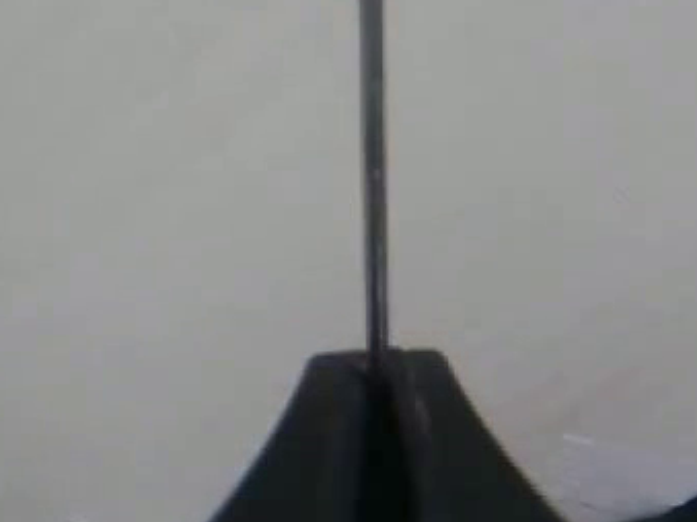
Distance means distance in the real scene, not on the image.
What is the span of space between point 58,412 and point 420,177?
0.398ft

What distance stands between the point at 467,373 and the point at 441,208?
0.146 feet

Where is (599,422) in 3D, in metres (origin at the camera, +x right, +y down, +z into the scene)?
(0.061, 0.039, 0.251)

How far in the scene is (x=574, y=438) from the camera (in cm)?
25.5

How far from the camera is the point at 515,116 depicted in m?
0.22

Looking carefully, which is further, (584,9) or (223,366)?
(223,366)

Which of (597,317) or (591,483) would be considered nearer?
(597,317)

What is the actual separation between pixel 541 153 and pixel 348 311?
2.44 inches

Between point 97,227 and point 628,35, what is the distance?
0.436 ft

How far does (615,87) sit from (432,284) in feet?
0.21

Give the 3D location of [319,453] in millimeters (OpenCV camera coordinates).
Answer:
(-3, 17, 93)

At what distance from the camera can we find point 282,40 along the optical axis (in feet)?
0.72

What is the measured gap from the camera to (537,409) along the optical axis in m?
0.25

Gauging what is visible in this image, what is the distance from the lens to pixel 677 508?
259mm

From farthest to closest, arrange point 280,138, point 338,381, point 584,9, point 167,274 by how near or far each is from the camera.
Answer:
point 167,274
point 280,138
point 584,9
point 338,381

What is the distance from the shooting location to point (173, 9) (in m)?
0.22

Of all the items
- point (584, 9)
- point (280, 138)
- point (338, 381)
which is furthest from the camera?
point (280, 138)

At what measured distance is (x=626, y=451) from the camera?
0.25 m

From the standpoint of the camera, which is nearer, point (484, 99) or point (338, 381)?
point (338, 381)

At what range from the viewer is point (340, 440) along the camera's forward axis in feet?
0.31

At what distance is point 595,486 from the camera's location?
26.0 cm

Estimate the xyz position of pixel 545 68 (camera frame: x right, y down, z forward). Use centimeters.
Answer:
(4.2, -4.1, 21.3)

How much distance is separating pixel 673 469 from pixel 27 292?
0.17 metres
